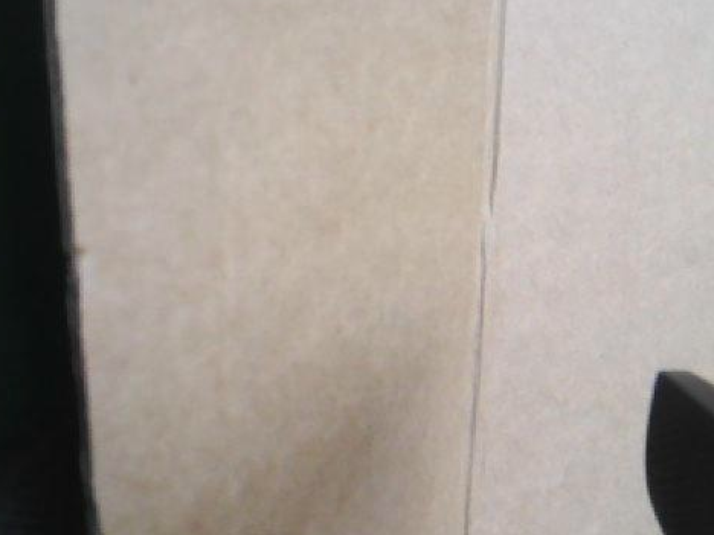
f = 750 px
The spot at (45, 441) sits 3.9 inches from the camera.
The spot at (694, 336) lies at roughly 8.0 inches from the camera.
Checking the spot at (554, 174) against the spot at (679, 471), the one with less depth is the spot at (679, 471).
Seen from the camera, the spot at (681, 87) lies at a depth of 6.8 inches.
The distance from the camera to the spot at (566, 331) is 6.9 inches.
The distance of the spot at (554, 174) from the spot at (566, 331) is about 1.5 inches.
